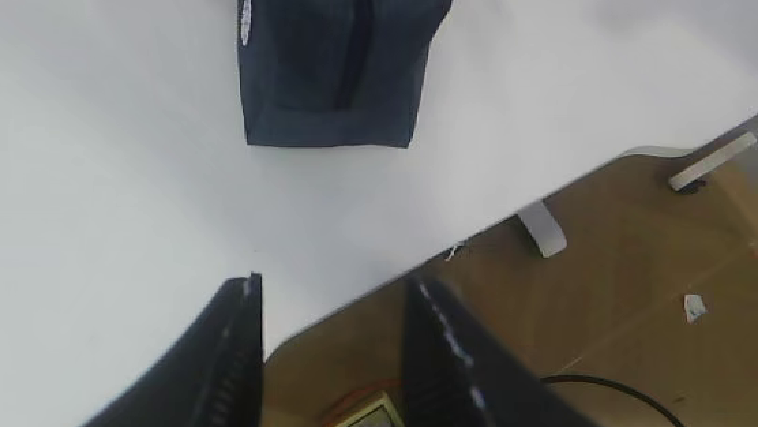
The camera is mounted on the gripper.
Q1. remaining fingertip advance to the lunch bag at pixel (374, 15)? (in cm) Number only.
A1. 25.6

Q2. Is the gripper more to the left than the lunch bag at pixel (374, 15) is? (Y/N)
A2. Y

